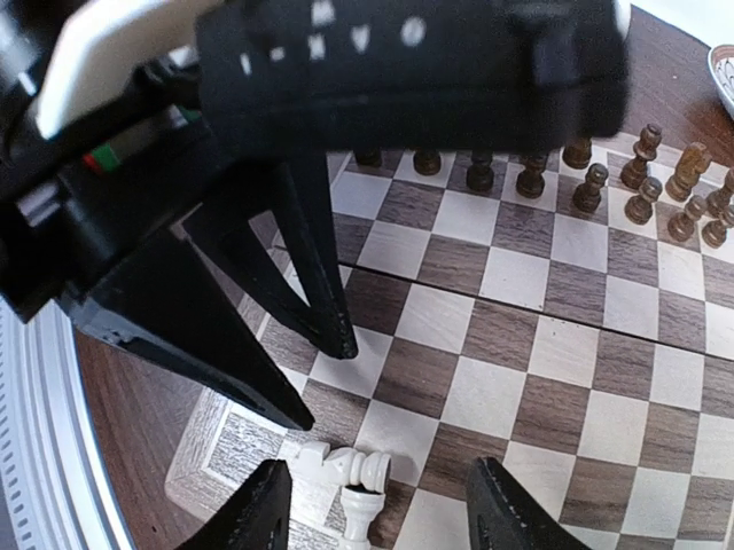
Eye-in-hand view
<question>For the log: distance between the surface at (657,92) and the surface at (162,207), in mm? Leave out the unit.</question>
<answer>385</answer>
<question>How far apart are the surface at (110,400) and the surface at (231,517) in real space, point to point, in mm? Leave out the unit.</question>
<answer>204</answer>
<question>Estimate depth: the surface at (110,400). Report lengths in mm. Leave out the unit.</question>
<answer>205</answer>
<question>Give the range difference of the surface at (657,92) relative to the surface at (162,207). Report lengths in mm. Leave out the unit.</question>
<answer>192</answer>
<question>In this picture, how far from the camera is the surface at (153,268), in mm? Leave out the unit.</question>
<answer>68</answer>
